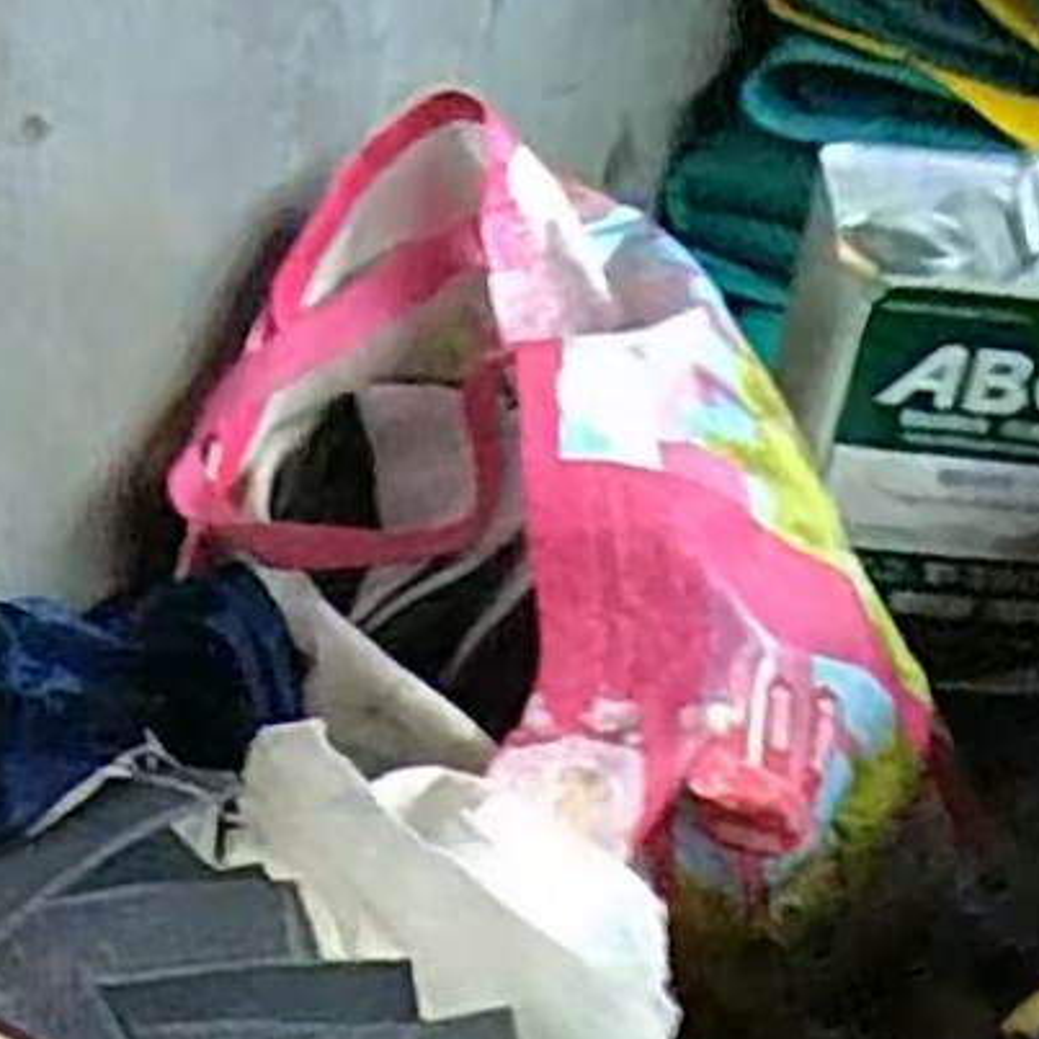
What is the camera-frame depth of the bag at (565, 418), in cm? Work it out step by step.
Edges: (269, 288), (931, 767)
Physical size across the line of sight ≈ 31.5 cm
Size in the image = √((931 - 269)² + (767 - 288)²) = 817 px
Focal length ≈ 1750 px
Depth = focal length · physical size / size in the image = 1750 · 31.5 / 817 = 67.5 cm
